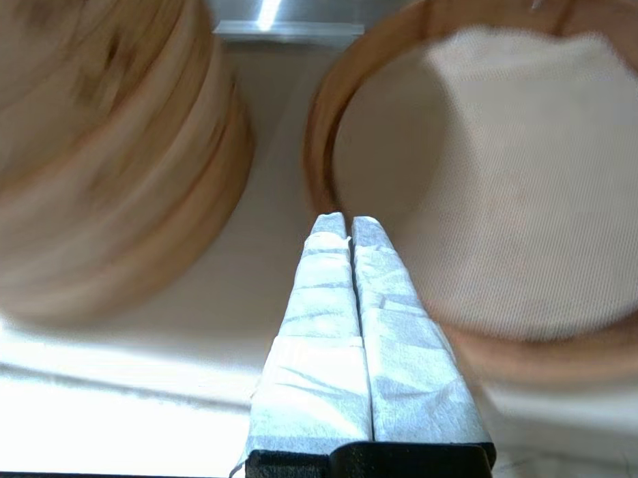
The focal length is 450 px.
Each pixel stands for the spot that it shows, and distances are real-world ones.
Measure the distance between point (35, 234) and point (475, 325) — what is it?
239 mm

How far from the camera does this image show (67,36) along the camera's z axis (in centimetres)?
16.2

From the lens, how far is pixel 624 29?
1.034ft

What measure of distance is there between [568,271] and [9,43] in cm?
29.2

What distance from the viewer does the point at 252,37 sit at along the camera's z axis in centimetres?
42.2

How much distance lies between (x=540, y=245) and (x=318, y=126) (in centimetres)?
16.3

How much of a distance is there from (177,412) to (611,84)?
37.5cm

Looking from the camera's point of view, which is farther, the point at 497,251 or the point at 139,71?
the point at 497,251

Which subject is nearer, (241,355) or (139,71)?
(139,71)

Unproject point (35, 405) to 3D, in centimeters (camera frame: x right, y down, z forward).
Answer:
(-19.0, 11.2, 28.8)

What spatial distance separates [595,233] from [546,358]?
0.284ft

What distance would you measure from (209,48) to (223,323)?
17.6 centimetres

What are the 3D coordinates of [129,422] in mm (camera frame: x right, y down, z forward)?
(-121, 118, 277)

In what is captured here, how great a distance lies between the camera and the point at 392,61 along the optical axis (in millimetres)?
349

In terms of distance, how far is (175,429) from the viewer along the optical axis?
27.2 centimetres

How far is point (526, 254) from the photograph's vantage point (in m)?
0.272

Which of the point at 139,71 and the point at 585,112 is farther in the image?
the point at 585,112

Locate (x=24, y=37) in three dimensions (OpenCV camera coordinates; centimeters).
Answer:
(-10.3, -7.0, 15.1)

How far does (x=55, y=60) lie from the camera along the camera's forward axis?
0.533 ft

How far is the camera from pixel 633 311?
0.247 metres

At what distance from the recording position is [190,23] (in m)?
0.226
